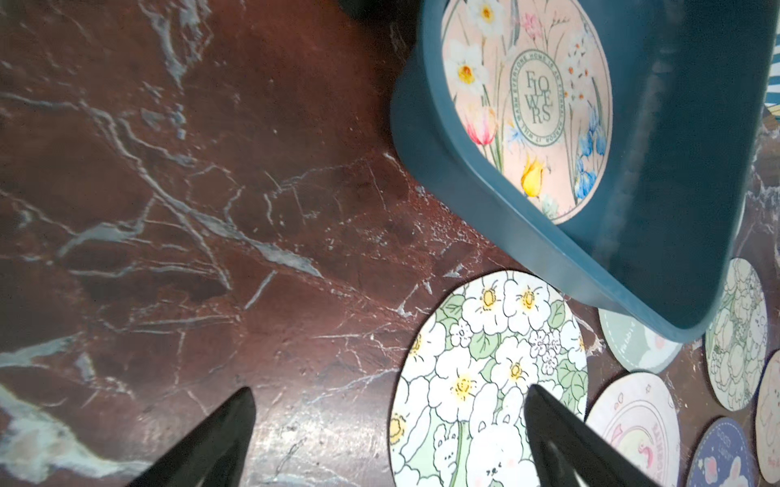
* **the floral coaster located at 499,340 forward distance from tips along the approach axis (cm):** 8.2
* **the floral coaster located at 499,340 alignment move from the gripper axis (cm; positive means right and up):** [+7.9, -6.0]
